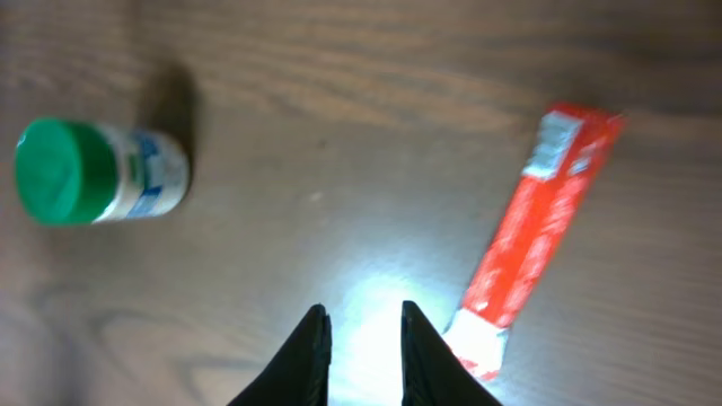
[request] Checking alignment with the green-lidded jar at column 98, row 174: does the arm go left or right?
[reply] left
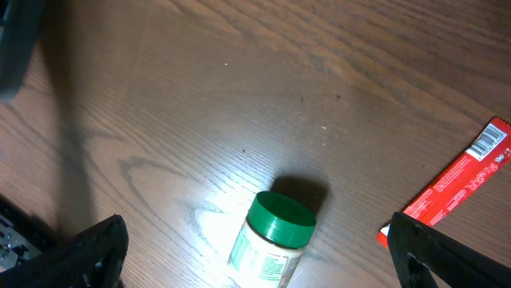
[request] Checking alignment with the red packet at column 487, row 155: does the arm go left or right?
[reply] right
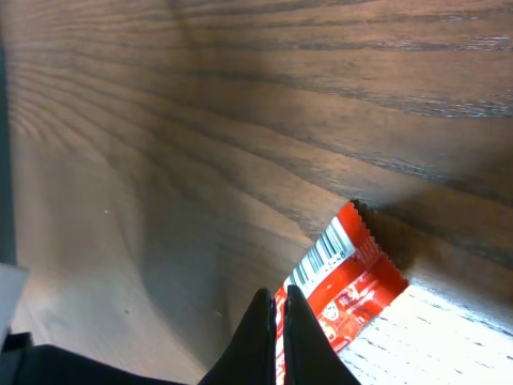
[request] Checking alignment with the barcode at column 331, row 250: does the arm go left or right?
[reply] right
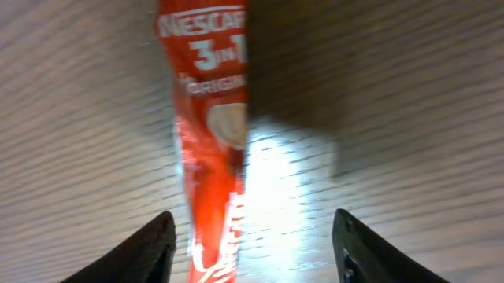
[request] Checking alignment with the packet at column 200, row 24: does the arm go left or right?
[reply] left
